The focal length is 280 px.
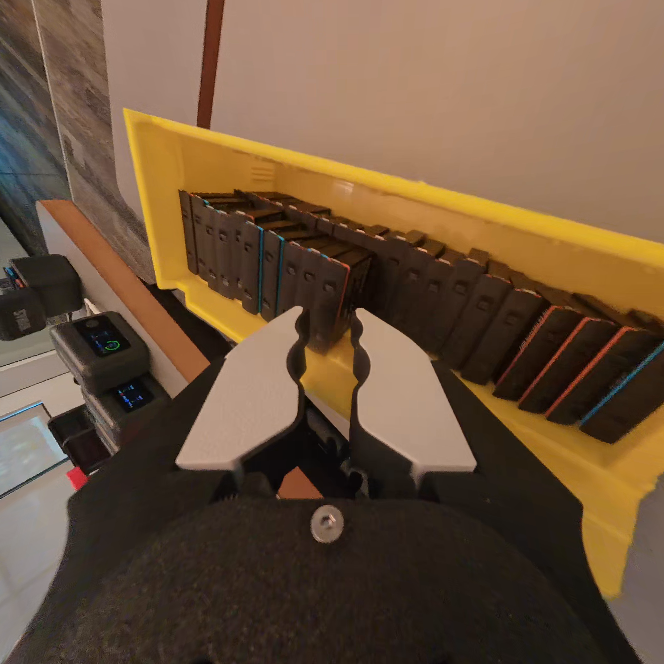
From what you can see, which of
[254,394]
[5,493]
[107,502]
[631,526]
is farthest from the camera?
[5,493]

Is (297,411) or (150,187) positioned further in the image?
(150,187)

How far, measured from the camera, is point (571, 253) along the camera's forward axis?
143mm

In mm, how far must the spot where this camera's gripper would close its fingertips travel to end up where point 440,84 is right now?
137

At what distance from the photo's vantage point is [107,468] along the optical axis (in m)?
0.06

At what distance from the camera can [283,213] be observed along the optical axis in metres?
0.19

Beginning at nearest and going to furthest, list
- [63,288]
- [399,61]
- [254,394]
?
[254,394], [399,61], [63,288]

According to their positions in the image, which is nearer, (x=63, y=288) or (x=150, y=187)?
(x=150, y=187)

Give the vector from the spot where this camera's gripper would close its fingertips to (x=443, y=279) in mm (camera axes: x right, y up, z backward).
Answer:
(60, 18, -3)

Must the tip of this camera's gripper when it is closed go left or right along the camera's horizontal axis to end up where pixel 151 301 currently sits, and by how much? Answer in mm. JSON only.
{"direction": "left", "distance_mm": 205}

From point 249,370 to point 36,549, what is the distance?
3846 millimetres

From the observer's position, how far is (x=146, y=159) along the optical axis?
16.3 centimetres

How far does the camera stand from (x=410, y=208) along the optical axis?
7.05 inches

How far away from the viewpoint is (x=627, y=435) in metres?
0.12

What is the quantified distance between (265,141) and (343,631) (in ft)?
0.91

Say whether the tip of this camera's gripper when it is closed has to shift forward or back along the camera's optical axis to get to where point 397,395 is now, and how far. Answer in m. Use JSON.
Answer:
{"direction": "back", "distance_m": 0.063}

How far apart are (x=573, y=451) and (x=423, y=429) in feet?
0.38

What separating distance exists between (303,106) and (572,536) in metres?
0.25

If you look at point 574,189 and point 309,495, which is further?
point 309,495

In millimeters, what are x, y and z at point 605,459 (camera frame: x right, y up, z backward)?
(128, -60, -131)

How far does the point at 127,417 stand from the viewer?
0.959ft

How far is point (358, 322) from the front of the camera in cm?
11.7

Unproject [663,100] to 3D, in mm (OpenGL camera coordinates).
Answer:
(133, 93, -112)

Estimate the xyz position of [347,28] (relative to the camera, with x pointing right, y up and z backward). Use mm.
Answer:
(9, 179, -165)

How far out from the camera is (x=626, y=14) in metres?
0.11

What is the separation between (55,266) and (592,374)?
0.52 m

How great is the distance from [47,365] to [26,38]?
9.165 ft
